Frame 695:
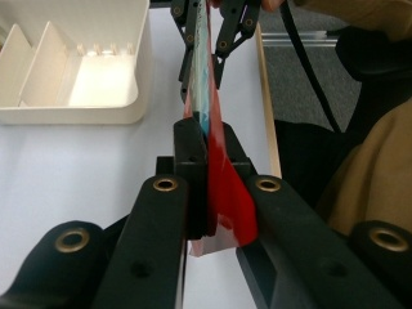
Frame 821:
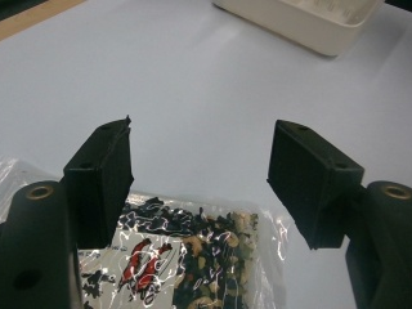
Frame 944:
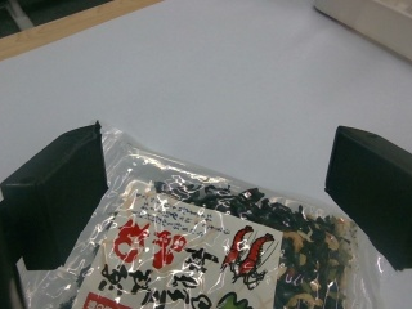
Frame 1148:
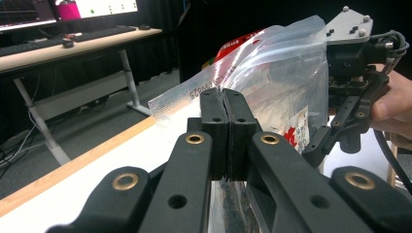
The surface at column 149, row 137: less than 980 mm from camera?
Yep

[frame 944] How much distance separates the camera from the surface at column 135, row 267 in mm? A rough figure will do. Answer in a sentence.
By my estimate, the surface at column 135, row 267 is 183 mm from the camera.

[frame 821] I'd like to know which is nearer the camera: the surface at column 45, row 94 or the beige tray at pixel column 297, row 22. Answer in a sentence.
Looking at the surface at column 45, row 94 and the beige tray at pixel column 297, row 22, the camera sits closer to the surface at column 45, row 94.

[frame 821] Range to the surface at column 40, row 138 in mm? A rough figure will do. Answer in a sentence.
The surface at column 40, row 138 sits 264 mm from the camera.

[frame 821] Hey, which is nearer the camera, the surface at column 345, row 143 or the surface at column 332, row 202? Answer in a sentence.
Comparing the surface at column 345, row 143 with the surface at column 332, row 202, the nearer to the camera is the surface at column 332, row 202.

